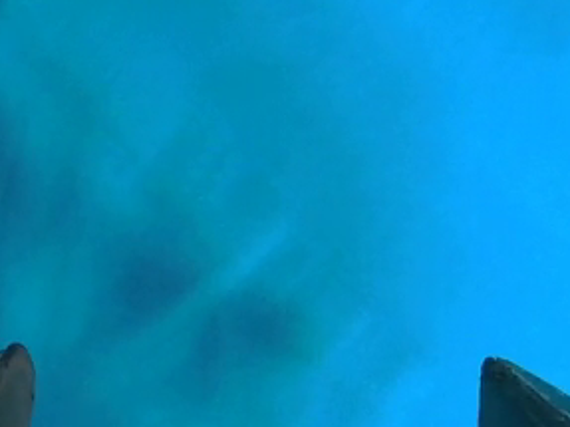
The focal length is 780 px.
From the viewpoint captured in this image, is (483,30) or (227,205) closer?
(227,205)

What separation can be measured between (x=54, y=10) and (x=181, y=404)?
0.102 meters

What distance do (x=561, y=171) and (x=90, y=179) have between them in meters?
0.159

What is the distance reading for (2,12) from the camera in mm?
156

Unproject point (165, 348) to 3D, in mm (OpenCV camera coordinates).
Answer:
(-30, 34, 195)

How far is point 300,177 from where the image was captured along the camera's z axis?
0.203 meters

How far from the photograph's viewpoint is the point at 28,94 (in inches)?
6.39

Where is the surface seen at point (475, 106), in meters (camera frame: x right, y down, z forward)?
(0.056, -0.031, 0.230)

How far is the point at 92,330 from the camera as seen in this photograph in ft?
0.599

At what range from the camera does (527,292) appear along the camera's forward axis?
26.6 centimetres

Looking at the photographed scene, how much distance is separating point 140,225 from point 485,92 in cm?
11.1

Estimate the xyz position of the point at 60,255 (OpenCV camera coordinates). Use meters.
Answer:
(-0.050, 0.010, 0.174)

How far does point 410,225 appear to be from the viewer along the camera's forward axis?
227 mm

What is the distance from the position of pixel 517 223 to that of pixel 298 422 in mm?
97

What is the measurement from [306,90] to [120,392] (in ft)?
0.290

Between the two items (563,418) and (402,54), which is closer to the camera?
(563,418)

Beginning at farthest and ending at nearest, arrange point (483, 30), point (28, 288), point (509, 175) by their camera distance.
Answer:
1. point (509, 175)
2. point (483, 30)
3. point (28, 288)

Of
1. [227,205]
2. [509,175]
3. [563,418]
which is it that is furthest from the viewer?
[509,175]

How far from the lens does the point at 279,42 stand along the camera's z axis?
190 mm

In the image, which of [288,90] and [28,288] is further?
[288,90]

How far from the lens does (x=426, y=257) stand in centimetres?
23.4

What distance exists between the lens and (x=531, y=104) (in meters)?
0.243

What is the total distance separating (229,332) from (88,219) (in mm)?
50
